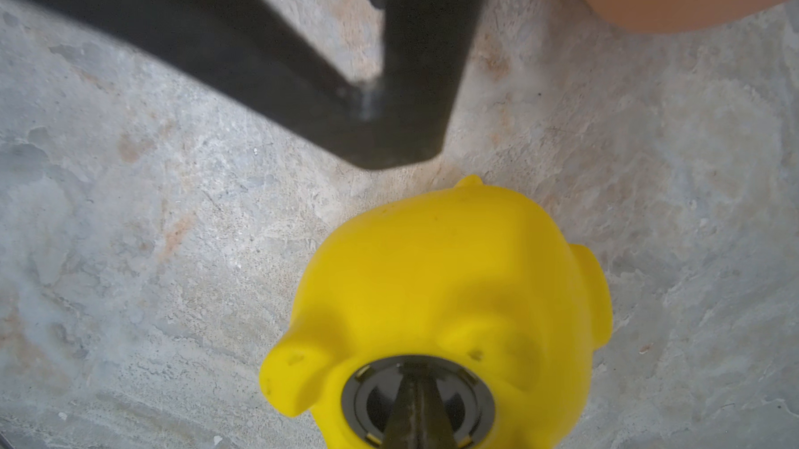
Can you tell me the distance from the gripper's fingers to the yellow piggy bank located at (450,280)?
4.0 centimeters
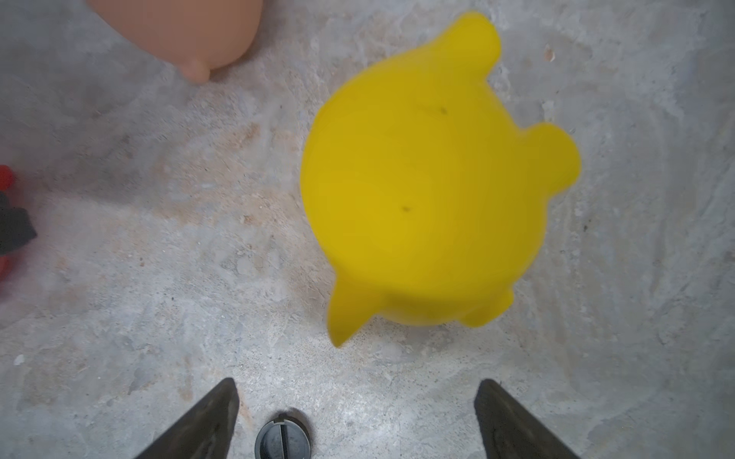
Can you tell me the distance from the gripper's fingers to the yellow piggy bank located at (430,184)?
7.4 centimeters
